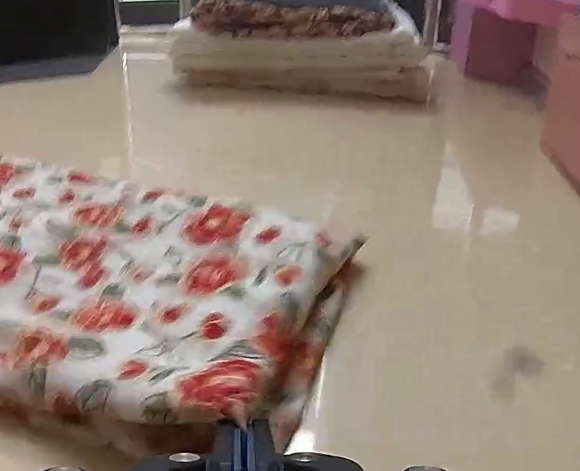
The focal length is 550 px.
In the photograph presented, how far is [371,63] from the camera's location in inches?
19.61

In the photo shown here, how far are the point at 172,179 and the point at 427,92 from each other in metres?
0.290

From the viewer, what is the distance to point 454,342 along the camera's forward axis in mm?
222

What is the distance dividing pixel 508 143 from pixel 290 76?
0.691 ft

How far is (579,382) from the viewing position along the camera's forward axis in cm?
20.4

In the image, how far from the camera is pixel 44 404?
0.514 ft

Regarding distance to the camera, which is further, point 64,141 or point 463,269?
point 64,141

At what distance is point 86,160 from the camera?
1.177 ft

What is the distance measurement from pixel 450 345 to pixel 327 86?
354 mm

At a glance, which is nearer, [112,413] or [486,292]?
[112,413]

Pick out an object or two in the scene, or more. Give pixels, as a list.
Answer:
- garment [103, 287]

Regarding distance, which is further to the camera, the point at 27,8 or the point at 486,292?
the point at 27,8

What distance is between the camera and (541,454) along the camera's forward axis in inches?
6.73

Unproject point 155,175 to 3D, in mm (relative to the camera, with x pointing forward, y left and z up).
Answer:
(341, 85, 39)

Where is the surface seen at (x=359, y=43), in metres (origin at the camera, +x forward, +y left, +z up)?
(0.492, -0.066, 0.180)

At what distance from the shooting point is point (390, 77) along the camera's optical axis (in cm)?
50.3

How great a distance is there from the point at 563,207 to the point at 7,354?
34.8cm

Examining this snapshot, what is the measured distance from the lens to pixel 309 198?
326 mm
